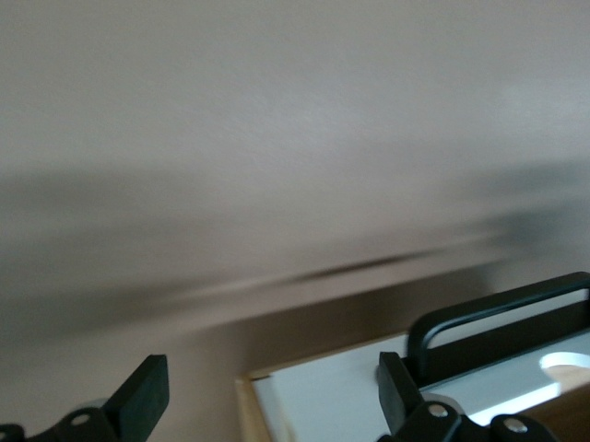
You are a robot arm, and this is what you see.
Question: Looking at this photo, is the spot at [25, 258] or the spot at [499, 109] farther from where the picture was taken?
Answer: The spot at [499, 109]

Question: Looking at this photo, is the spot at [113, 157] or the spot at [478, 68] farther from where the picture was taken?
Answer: The spot at [478, 68]

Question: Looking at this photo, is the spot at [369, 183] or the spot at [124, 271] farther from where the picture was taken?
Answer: The spot at [369, 183]

